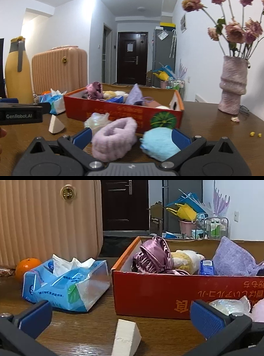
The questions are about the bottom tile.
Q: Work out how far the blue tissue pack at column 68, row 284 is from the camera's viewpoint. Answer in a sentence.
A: The camera depth at the blue tissue pack at column 68, row 284 is 32.5 cm.
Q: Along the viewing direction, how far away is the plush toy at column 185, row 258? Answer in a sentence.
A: Relative to the camera, the plush toy at column 185, row 258 sits at a depth of 38.8 cm.
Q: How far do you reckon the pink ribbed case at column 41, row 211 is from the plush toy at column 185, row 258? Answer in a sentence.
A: The estimated distance from the plush toy at column 185, row 258 to the pink ribbed case at column 41, row 211 is 30.3 cm.
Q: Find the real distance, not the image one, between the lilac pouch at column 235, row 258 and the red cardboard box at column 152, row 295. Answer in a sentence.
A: Taking depth into account, the lilac pouch at column 235, row 258 and the red cardboard box at column 152, row 295 are 16.8 cm apart.
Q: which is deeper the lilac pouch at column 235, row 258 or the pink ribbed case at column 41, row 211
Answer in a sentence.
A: Of the lilac pouch at column 235, row 258 and the pink ribbed case at column 41, row 211, the more remote from the camera is the pink ribbed case.
